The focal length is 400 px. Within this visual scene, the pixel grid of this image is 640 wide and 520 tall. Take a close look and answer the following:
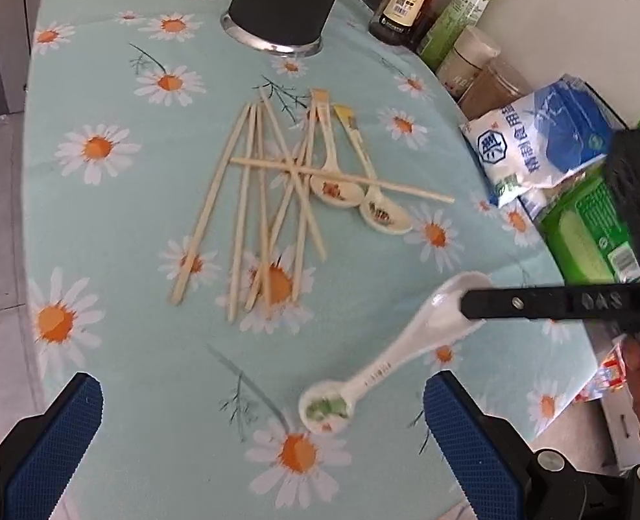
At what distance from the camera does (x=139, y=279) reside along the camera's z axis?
0.222 meters

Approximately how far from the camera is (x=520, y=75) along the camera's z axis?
16.55 inches

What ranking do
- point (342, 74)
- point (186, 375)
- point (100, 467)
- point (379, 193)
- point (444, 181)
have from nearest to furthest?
point (100, 467)
point (186, 375)
point (379, 193)
point (444, 181)
point (342, 74)

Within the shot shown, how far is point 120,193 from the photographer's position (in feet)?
0.796

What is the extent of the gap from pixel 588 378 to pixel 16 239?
139.6cm

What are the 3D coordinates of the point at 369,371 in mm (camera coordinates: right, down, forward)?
(31, 66, 234)

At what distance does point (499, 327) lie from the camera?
31.6cm

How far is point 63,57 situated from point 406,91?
1.228 feet

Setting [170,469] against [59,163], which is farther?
[59,163]

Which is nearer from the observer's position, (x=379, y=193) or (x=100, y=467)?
(x=100, y=467)

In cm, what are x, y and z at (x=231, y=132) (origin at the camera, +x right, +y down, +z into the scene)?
(-6.9, -10.3, 30.6)

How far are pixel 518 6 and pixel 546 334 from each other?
0.404 m

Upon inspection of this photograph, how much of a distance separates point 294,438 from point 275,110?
10.48 inches

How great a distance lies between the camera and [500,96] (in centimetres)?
40.7

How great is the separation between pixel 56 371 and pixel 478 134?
0.446 meters

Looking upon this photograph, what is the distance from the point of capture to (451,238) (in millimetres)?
342

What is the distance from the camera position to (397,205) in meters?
0.320

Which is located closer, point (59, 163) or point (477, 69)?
point (59, 163)

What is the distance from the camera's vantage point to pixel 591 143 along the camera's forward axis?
33.5cm

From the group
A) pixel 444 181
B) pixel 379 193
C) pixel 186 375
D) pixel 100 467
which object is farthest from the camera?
pixel 444 181

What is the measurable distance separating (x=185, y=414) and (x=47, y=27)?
1.323ft

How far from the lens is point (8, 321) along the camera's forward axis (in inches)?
34.48

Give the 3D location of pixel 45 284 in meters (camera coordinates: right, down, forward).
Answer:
(-0.160, 0.015, 0.195)
